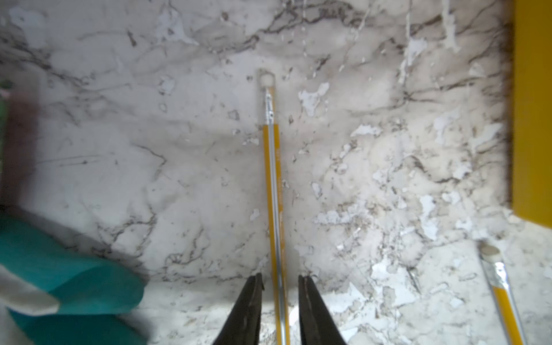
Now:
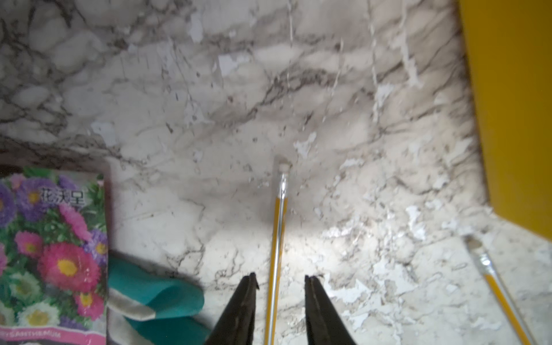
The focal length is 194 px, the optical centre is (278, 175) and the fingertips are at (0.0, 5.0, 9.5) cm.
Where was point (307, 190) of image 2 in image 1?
[306, 158]
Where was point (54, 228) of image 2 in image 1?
out of view
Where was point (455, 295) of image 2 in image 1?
[458, 312]
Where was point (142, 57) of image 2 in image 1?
out of view
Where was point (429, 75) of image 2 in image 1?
[468, 39]
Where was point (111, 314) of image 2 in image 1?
out of view
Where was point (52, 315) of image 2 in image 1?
out of view
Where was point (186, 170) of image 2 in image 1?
[147, 104]
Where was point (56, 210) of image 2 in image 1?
out of view
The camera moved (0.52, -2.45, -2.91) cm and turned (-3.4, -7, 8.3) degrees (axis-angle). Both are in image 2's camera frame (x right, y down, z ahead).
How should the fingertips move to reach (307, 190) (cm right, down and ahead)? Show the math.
Same point in image 1: (306, 158)
Lens distortion: small
With the camera's turn undone = (306, 158) rotated by (3.4, 7, -8.3) degrees = (327, 140)
Shift in y = 140 − 190 = -50 px
Pixels from centre = 140 − 175 = -35 px
Depth = (focal length × move down − pixels from centre × move ahead) / shift = (194 × (-2.45) − (-35) × (-2.91)) / (-50) = (-475.3 − 101.85) / (-50) = -577.15 / (-50) = 11.5 cm
Right of the camera = (x − centre x) × depth / focal length = (307 − 278) × 11.5 / 194 = 1.7 cm
Down from the camera = (y − centre y) × depth / focal length = (190 − 175) × 11.5 / 194 = 0.9 cm
Offset = (right, down, depth) − fingertips = (1.7, 0.9, 11.5) − (0.0, 5.0, 9.5) = (1.7, -4.1, 2.0) cm
Between the fingers? no
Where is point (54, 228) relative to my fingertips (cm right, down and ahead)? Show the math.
Same point in image 1: out of view, so can't triangulate
Estimated depth ≈ 11.9 cm
Right of the camera ≈ -13.8 cm
Down from the camera ≈ 3.0 cm
Offset = (right, down, depth) − fingertips = (-13.8, 3.0, 11.9) − (0.0, 5.0, 9.5) = (-13.8, -2.0, 2.4) cm
Between the fingers? no
